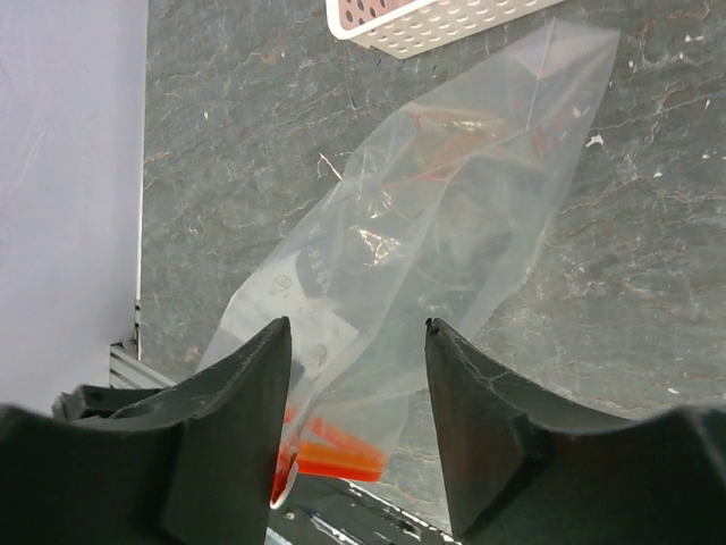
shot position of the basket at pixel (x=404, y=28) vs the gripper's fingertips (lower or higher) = higher
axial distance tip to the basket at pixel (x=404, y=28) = 26.6 cm
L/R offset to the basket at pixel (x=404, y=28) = 3.4 cm right
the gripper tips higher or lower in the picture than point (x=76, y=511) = higher
